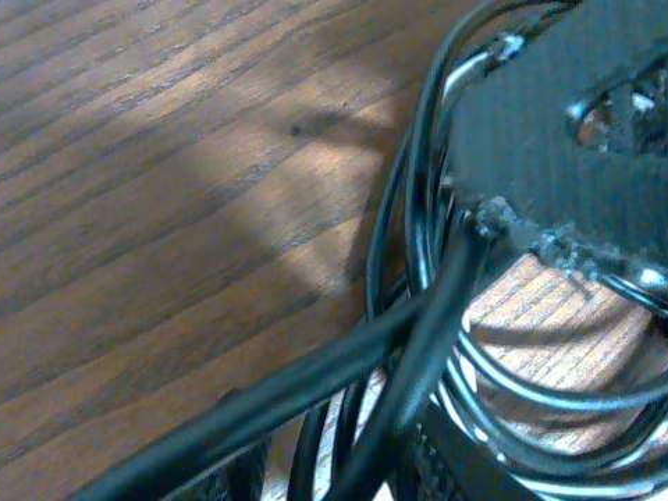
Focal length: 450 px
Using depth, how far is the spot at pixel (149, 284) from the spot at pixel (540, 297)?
106 millimeters

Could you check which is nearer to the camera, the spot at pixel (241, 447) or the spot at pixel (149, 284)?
The spot at pixel (241, 447)

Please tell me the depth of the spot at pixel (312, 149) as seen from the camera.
120 millimeters

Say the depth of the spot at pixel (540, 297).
131 millimeters

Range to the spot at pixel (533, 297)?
131 millimeters

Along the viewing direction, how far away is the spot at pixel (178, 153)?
112 millimeters

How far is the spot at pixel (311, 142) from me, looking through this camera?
120 millimeters

